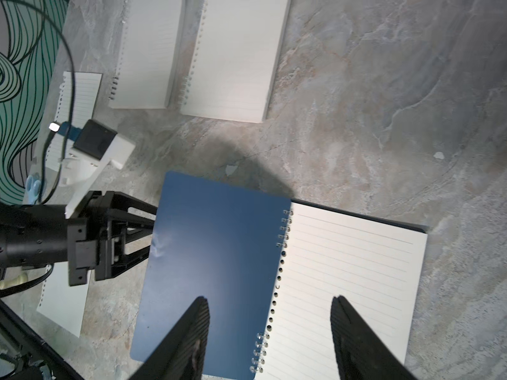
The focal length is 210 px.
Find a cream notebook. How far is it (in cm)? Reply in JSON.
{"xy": [227, 89], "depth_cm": 31.6}
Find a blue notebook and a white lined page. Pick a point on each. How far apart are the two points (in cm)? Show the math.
Blue notebook: pixel (252, 250), depth ≈ 25.5 cm
White lined page: pixel (353, 257), depth ≈ 24.2 cm
Offset across the image ≈ 11.5 cm
Depth offset = 25.5 - 24.2 = 1.3 cm
Straight-line distance = √(offset across the image² + depth offset²) = √(11.5² + 1.3²) = 11.6 cm
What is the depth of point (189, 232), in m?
0.250
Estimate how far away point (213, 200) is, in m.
0.254
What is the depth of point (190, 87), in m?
0.344
